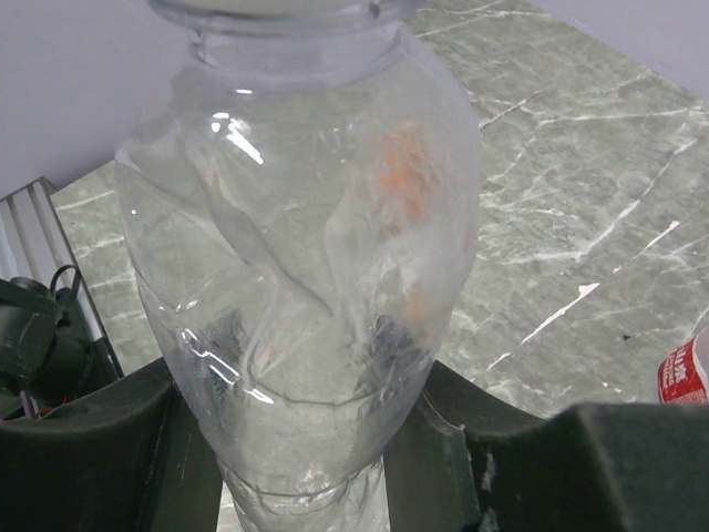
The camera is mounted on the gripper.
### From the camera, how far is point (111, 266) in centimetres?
about 54.6 cm

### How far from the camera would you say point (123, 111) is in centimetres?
about 62.6 cm

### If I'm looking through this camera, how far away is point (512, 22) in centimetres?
about 67.9 cm

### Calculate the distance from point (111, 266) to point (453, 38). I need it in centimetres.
about 54.6 cm

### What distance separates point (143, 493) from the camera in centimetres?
about 6.9 cm

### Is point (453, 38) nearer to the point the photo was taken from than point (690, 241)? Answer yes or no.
no

